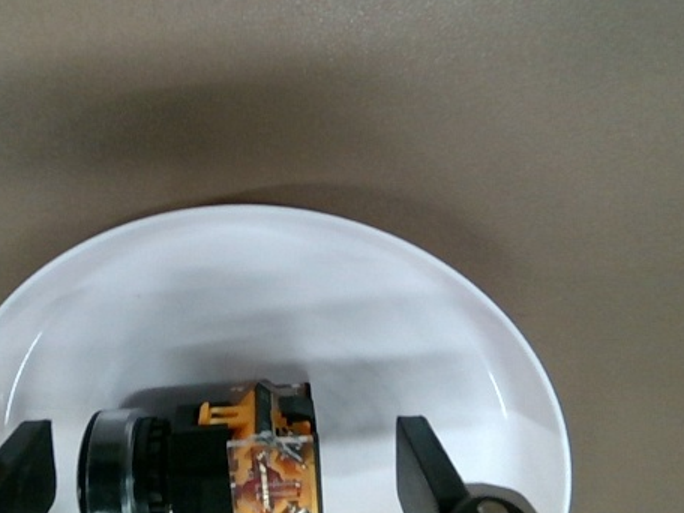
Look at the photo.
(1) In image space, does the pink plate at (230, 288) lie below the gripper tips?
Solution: No.
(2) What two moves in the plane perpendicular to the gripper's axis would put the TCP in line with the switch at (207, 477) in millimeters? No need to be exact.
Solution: Slide 4 mm left and 12 mm down.
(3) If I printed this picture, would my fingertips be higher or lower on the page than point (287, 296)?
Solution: The fingertips are lower in the picture.
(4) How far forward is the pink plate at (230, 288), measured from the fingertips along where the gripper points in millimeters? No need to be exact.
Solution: 14 mm ahead.
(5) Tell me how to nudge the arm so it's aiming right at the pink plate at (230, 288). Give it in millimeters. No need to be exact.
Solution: Needs 1 mm right and 37 mm up to point at the pink plate at (230, 288).
